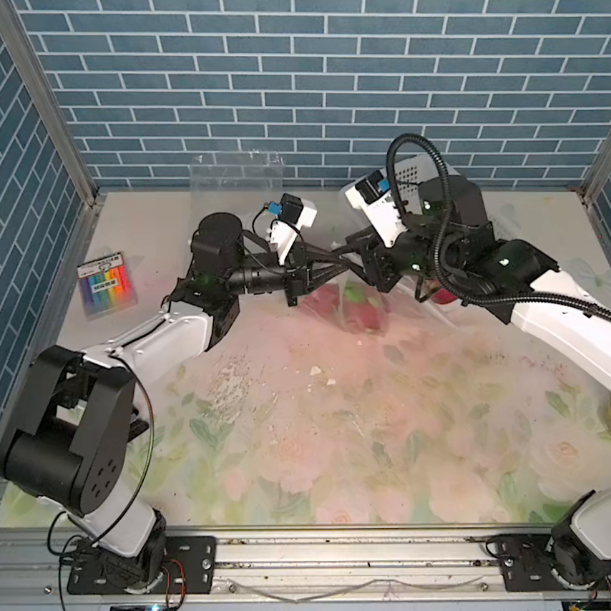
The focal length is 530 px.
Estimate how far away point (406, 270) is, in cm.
66.5
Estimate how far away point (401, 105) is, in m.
1.091
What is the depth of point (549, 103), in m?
1.092
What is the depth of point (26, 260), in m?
1.007
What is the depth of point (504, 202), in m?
1.214
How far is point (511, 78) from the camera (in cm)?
104.3
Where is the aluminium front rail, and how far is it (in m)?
(280, 594), 0.736 m
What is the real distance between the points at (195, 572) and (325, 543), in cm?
19.0
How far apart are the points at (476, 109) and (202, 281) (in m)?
0.704
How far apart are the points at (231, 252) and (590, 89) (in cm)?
83.0
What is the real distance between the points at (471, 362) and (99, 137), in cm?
90.5
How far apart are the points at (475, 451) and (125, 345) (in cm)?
60.8
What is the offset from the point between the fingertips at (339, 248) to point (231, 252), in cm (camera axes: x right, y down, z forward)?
-14.4, 0.3, -7.0
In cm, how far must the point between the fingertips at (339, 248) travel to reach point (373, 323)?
19.4
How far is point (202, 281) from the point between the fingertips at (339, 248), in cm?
19.8
